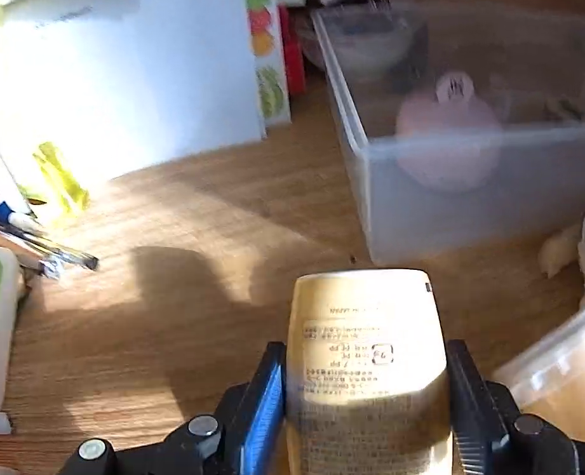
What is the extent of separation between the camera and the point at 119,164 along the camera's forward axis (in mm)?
249

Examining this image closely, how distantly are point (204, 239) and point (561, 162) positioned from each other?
0.579 ft

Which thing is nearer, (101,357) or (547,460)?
(547,460)

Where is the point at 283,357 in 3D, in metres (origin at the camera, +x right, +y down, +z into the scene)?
(-0.003, 0.033, 0.107)

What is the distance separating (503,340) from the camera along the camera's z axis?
0.144 meters

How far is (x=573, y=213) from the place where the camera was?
0.548ft

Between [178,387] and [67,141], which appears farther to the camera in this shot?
[67,141]

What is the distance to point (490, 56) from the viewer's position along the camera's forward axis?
249 mm

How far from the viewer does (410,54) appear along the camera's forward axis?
0.819 ft

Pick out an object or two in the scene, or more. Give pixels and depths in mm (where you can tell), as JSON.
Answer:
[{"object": "clear plastic bin", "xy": [495, 173]}, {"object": "white box", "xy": [113, 52], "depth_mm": 191}, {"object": "cream bottle", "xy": [368, 413], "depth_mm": 84}]

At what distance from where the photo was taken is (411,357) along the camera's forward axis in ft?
0.296

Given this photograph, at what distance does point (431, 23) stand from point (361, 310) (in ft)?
0.732

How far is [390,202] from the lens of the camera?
0.147 m

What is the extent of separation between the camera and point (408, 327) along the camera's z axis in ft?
0.311

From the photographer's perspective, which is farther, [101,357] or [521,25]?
[521,25]

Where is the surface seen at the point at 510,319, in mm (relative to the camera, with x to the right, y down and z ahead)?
(94, 35, 150)

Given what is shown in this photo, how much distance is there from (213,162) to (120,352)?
0.131 meters

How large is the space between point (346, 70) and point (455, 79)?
97 millimetres
